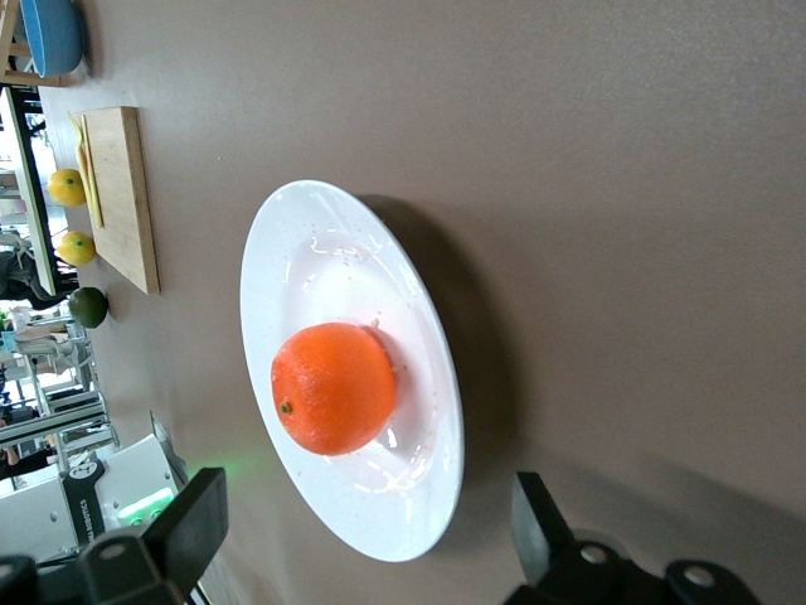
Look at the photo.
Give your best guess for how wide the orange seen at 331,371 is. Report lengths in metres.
0.066 m
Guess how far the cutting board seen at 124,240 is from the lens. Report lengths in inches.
27.7 in
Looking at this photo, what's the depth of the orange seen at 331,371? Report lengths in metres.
0.252 m
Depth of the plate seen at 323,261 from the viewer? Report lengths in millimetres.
309 mm
